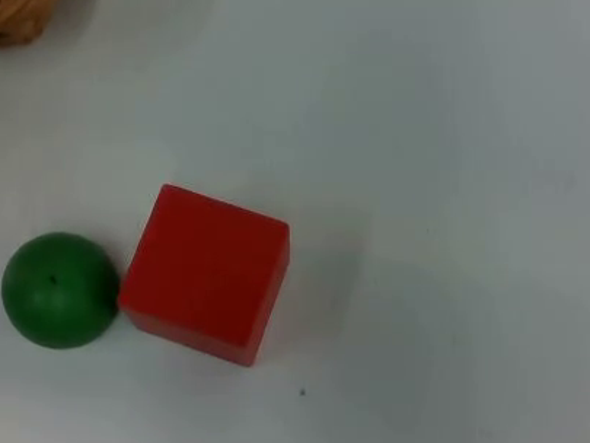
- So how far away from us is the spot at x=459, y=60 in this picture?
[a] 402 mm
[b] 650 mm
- [a] 402 mm
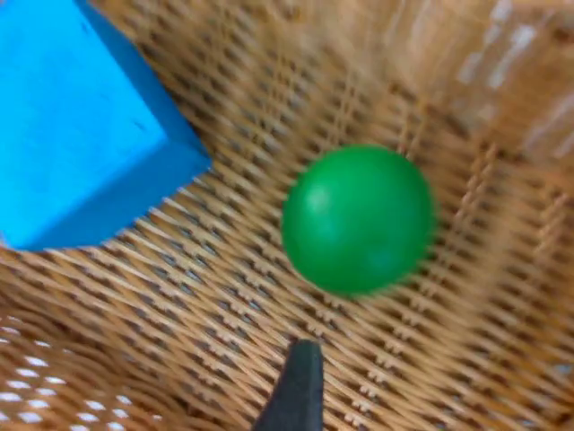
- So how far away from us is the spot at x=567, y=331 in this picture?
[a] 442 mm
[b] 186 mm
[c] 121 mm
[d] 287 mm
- [b] 186 mm
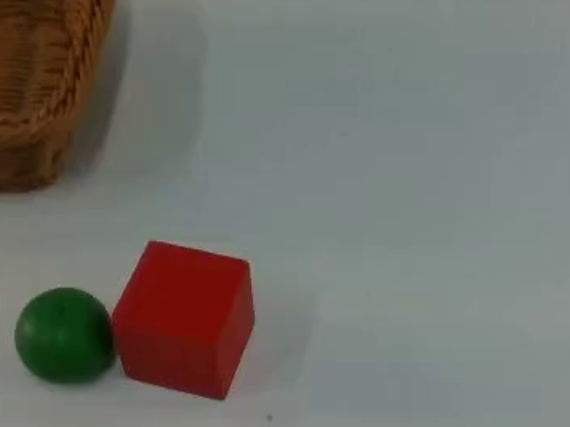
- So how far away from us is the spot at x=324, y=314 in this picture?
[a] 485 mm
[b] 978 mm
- [a] 485 mm
